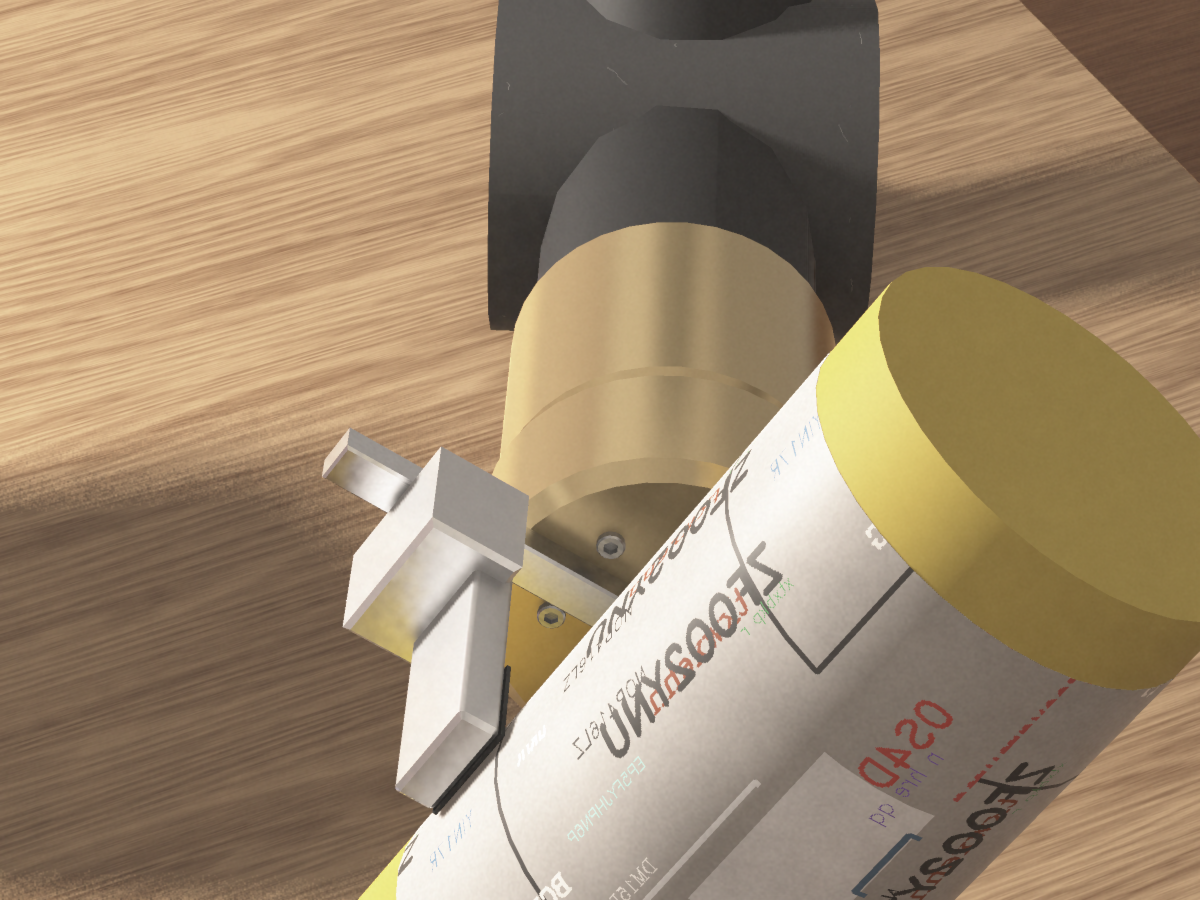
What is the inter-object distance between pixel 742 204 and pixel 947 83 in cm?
47.2

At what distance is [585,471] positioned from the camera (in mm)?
648

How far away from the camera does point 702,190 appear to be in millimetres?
730

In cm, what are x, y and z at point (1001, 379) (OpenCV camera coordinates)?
(5.8, -1.0, 55.3)

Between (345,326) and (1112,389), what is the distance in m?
0.547

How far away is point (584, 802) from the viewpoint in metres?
0.569

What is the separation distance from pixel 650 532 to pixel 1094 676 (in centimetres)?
13.1

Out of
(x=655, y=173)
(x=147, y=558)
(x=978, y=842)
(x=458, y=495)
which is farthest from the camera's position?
(x=147, y=558)

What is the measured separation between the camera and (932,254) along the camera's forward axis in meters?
1.128

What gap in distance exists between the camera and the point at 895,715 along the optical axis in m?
0.540

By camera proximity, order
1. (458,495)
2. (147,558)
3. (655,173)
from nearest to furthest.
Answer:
(458,495) → (655,173) → (147,558)

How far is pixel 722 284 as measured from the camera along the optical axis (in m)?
0.697

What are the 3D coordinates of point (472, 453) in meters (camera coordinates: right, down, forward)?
(-0.035, 0.001, 1.058)

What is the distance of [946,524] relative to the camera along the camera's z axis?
0.527 metres

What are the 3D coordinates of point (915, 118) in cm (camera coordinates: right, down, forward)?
(9.7, -10.2, 117.7)

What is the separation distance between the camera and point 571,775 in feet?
1.875

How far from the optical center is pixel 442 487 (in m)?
0.626

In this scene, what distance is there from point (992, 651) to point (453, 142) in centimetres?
65.0

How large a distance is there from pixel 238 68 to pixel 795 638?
677 millimetres

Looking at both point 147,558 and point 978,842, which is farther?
point 147,558

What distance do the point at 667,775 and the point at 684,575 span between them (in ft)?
0.096

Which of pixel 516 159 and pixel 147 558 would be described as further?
pixel 147 558
